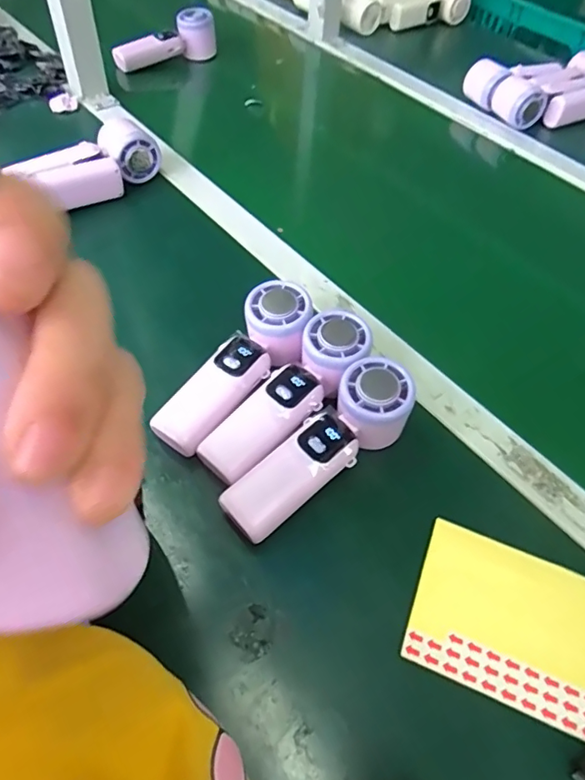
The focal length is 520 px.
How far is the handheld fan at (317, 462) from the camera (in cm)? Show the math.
Edges: (405, 370), (242, 533)
Physical size ≈ 17.5 cm
Apparent size = √((405 - 242)² + (533 - 370)²) = 231 px
Distance from the camera = focal length × physical size / apparent size = 520 × 17.5 / 231 = 39.4 cm
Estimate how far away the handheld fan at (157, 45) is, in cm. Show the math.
Edges: (111, 49), (216, 33)
Physical size ≈ 16.7 cm
Apparent size = √((216 - 111)² + (49 - 33)²) = 106 px
Distance from the camera = focal length × physical size / apparent size = 520 × 16.7 / 106 = 81.9 cm
